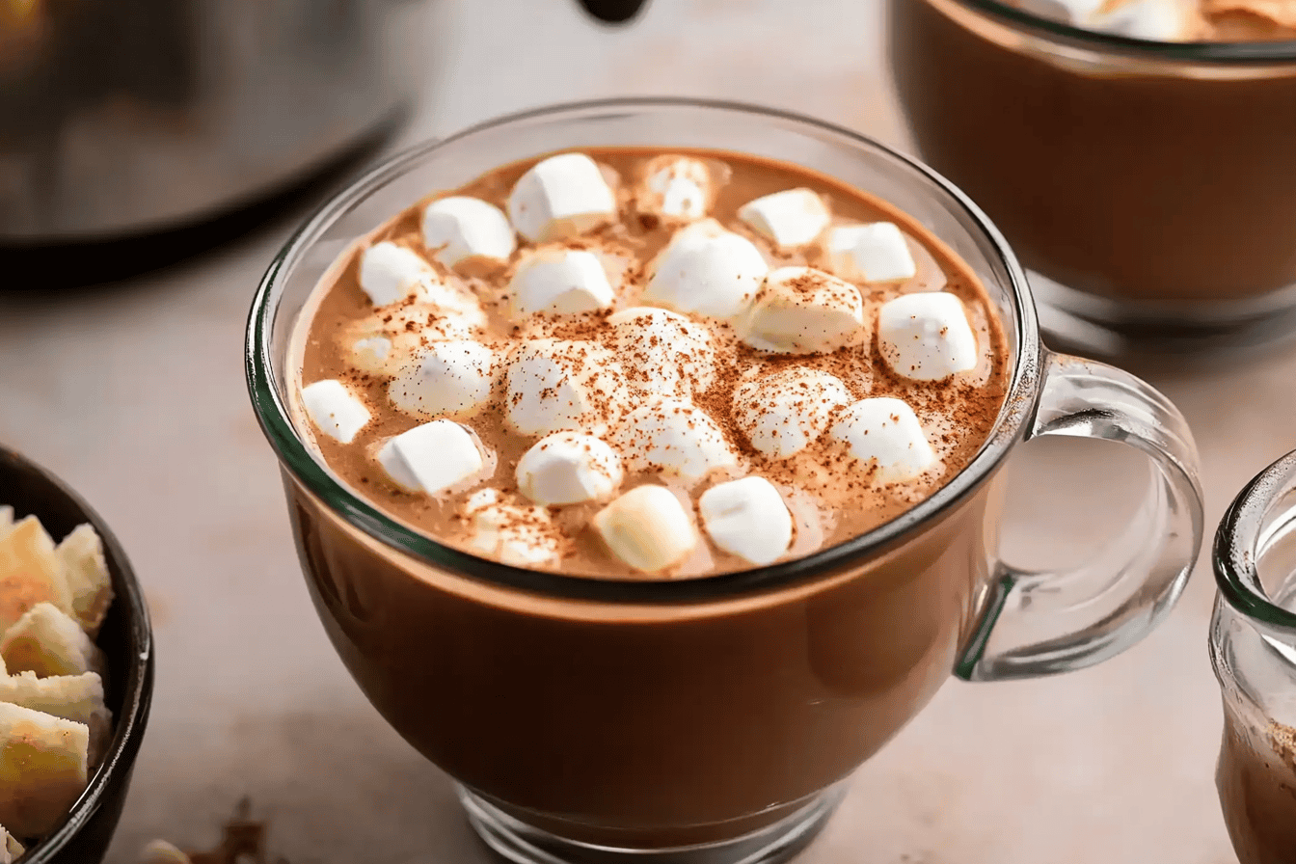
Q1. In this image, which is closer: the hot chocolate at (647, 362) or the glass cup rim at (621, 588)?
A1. the glass cup rim

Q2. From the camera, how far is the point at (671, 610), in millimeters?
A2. 304 millimeters

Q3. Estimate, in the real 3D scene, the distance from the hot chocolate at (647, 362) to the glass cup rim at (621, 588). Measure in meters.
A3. 0.054 meters

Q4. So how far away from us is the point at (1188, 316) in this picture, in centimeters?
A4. 44.0 centimeters

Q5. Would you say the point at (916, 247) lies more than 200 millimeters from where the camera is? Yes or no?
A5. yes

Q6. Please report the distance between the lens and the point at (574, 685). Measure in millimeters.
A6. 313 millimeters

